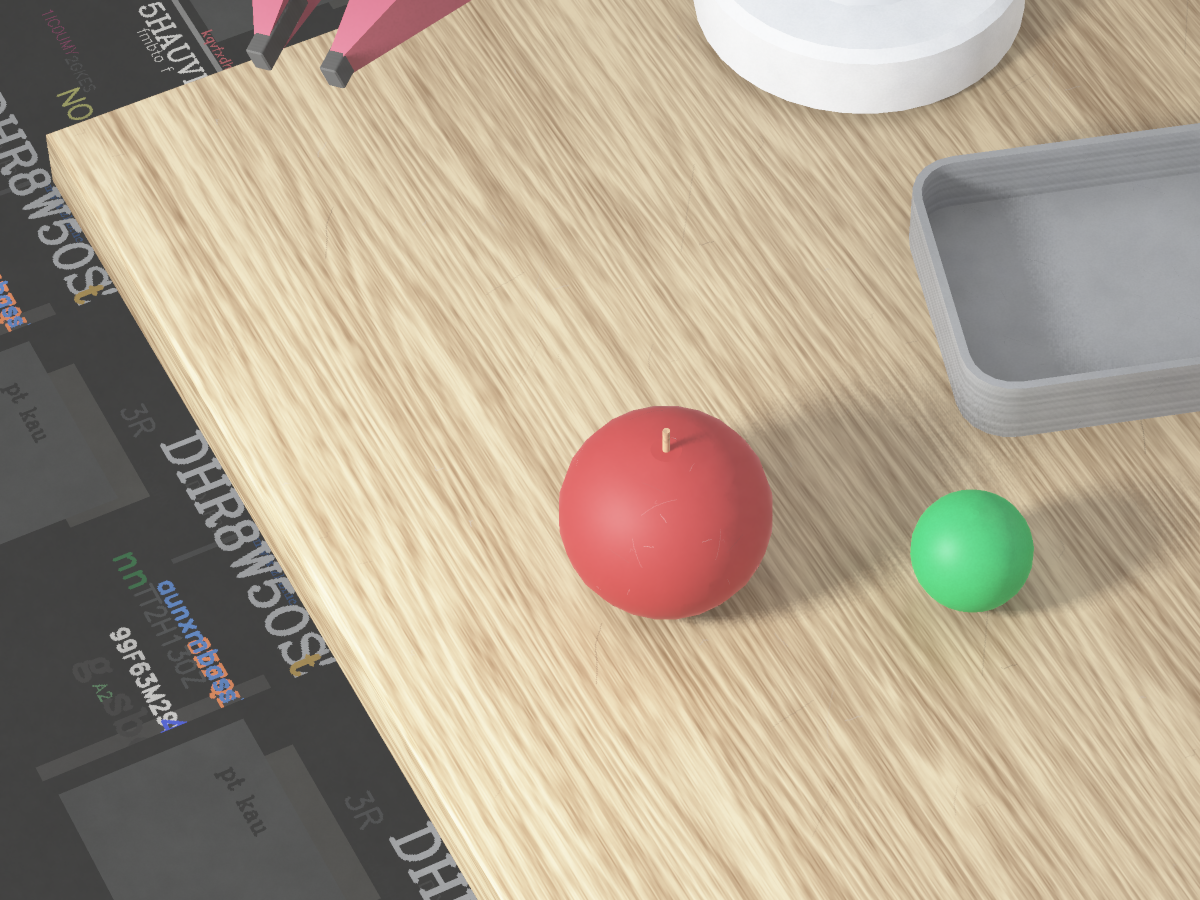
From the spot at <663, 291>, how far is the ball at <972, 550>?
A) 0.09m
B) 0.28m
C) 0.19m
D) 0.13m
C
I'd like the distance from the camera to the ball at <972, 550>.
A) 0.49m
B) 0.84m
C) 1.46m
C
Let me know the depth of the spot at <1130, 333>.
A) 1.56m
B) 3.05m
A
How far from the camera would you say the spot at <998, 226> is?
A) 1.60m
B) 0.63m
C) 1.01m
A
